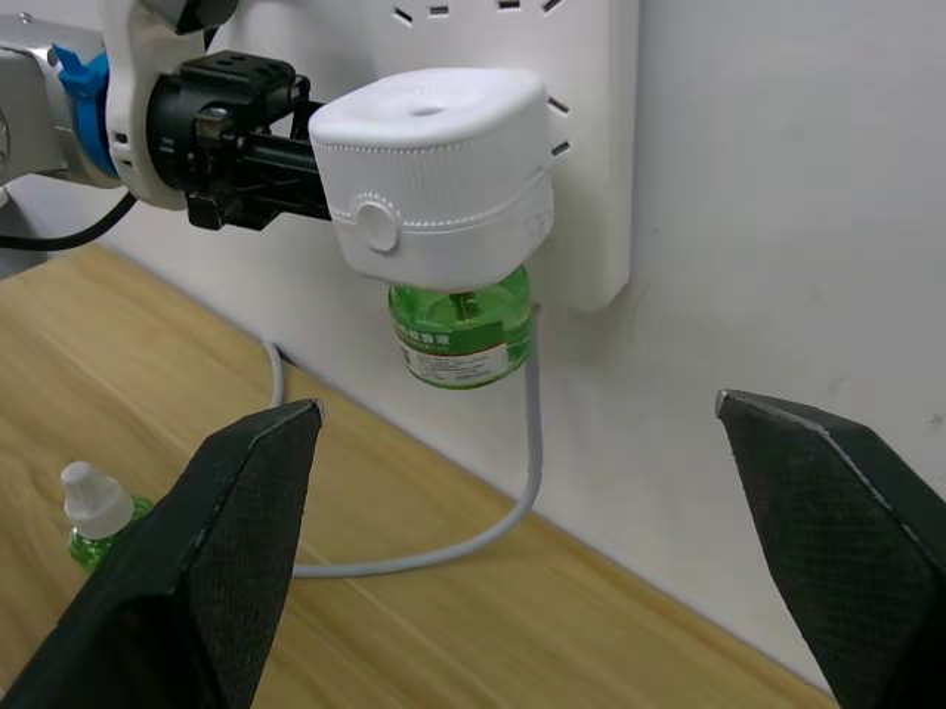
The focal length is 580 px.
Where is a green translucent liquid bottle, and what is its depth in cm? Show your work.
Position in the image: (460, 330)
Edge pixels: (399, 343), (531, 322)
Size in pixels = √((531 - 399)² + (343 - 322)²) = 134 px
Actual size ≈ 4.4 cm
Distance from the camera = focal length × actual size / size in pixels = 580 × 4.4 / 134 = 19.0 cm
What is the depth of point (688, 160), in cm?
20.5
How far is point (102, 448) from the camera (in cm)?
44.2
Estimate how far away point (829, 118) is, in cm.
17.6
